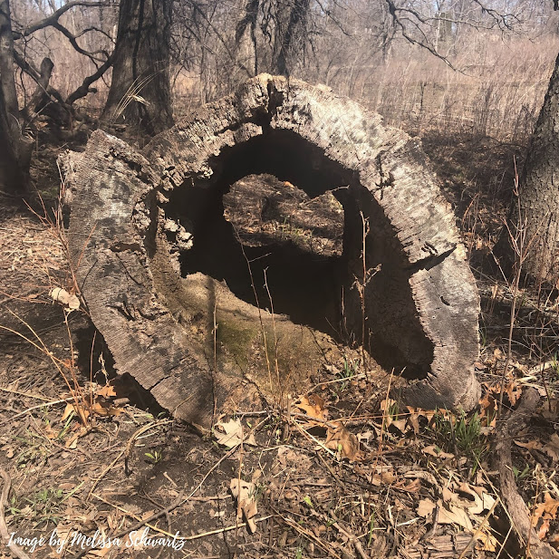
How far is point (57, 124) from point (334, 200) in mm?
4565

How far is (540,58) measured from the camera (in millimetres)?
8595

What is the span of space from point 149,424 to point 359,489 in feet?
3.74

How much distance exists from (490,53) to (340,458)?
1322 cm

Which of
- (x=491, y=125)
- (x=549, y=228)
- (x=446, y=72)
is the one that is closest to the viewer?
(x=549, y=228)

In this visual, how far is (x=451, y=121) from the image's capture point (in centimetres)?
792

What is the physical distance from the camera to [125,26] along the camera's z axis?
5.98 metres

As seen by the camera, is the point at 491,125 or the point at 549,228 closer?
the point at 549,228

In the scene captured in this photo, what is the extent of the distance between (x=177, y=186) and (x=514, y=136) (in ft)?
19.2

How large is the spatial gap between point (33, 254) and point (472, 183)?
5181 mm

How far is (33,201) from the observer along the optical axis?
4.77m

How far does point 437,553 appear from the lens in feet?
5.86

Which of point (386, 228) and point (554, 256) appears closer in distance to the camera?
point (386, 228)

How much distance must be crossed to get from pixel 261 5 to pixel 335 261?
5643 millimetres

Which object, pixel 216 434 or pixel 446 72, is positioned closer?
pixel 216 434

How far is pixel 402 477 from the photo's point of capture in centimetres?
208

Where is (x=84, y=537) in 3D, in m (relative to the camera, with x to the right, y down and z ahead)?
(-0.80, 1.06, 1.79)

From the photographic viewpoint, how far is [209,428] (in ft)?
7.61

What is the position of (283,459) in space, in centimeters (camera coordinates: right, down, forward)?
(2, 91, 221)

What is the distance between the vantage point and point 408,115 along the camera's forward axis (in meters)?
8.08

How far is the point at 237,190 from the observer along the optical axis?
5935mm

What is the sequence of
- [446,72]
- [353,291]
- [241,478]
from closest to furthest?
1. [241,478]
2. [353,291]
3. [446,72]

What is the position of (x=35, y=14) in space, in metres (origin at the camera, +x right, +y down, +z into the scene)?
(-9.72, -10.59, 17.33)
